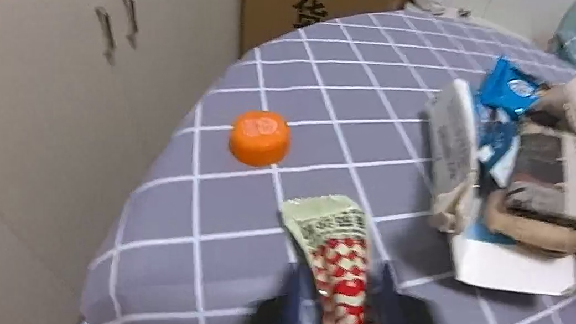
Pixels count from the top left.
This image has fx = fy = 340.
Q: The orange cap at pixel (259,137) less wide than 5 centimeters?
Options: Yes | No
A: Yes
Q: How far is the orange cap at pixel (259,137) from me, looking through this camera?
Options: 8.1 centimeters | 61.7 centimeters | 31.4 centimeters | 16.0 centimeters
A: 16.0 centimeters
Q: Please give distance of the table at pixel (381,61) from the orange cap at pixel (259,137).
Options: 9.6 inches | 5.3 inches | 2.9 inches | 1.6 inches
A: 5.3 inches
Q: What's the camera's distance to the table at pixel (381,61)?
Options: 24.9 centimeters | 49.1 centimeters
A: 24.9 centimeters
